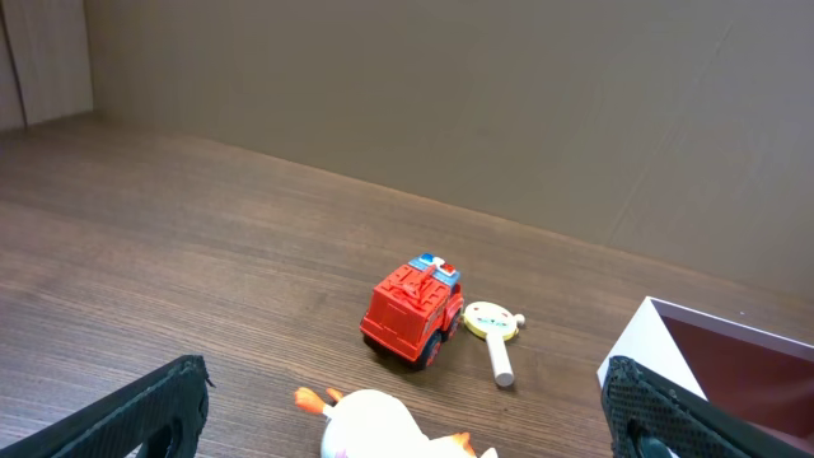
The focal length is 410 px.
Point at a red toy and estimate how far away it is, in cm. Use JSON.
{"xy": [411, 318], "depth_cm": 29.8}
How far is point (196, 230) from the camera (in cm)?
42.3
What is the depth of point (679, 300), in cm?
53.4
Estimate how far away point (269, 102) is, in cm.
59.4
